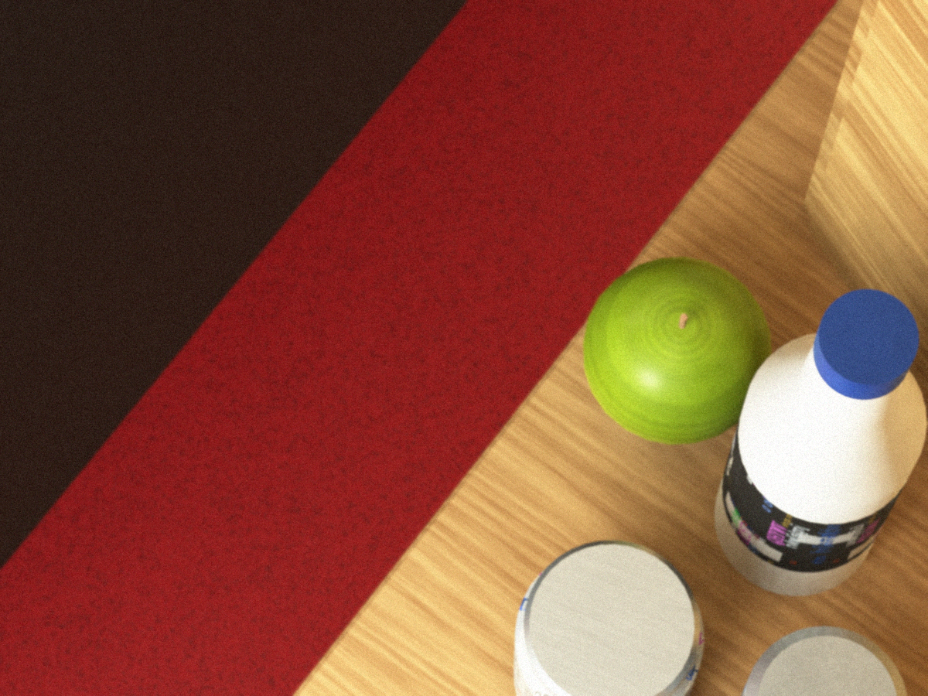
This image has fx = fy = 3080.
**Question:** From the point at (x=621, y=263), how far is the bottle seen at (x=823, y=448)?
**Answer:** Approx. 112.7 cm

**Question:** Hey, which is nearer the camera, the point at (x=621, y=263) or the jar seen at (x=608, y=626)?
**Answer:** The jar seen at (x=608, y=626)

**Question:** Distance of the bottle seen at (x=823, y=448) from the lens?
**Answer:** Approx. 97.9 cm

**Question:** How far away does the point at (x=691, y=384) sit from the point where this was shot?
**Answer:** Approx. 109.9 cm

